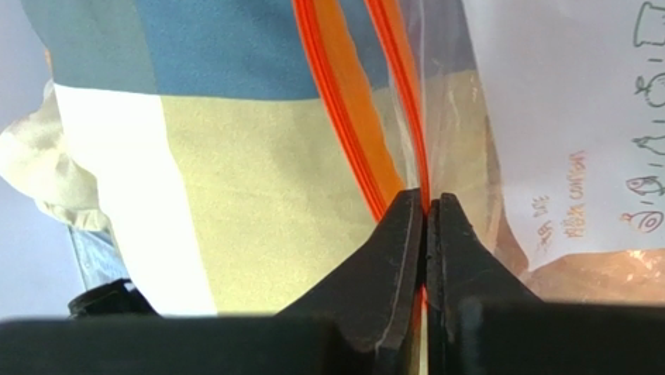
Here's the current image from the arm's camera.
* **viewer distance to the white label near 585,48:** 16 cm
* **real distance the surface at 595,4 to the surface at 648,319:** 15 cm
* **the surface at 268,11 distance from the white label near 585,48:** 15 cm
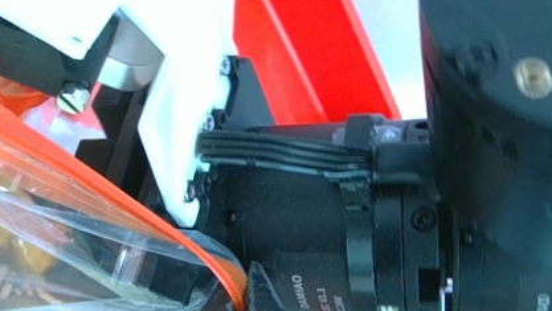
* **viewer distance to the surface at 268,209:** 15 cm
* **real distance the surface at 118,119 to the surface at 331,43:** 41 cm
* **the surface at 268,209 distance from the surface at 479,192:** 6 cm
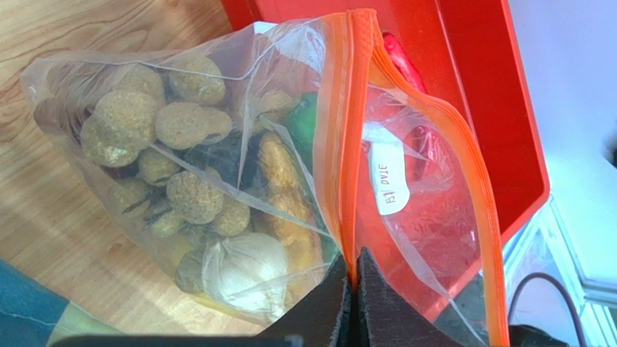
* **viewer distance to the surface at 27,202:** 30 cm
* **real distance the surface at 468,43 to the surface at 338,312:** 48 cm
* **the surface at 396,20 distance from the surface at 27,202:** 37 cm
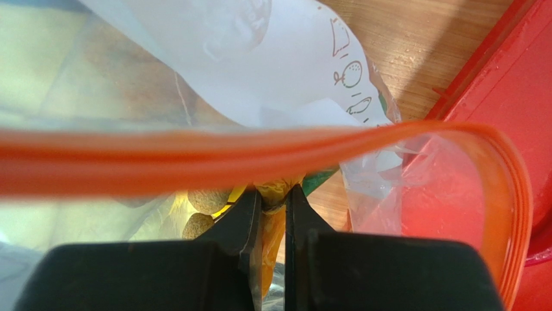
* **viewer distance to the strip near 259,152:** 12 cm
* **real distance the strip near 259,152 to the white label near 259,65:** 4 cm
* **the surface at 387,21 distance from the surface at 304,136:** 18 cm
